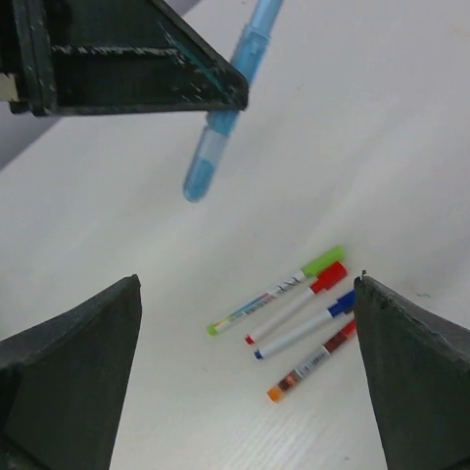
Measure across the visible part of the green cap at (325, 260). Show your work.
Real size ≈ 3.9 cm
Opposite edges: (305, 273), (343, 250)
Size in pixels = √((343 − 305)² + (273 − 250)²) = 44 px
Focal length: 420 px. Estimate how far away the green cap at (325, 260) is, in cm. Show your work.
Depth = focal length × real size / size in pixels = 420 × 3.9 / 44 = 37.2 cm
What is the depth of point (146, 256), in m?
0.456
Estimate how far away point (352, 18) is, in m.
0.567
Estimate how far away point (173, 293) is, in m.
0.418
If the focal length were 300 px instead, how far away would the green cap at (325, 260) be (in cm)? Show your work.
Depth = focal length × real size / size in pixels = 300 × 3.9 / 44 = 26.6 cm
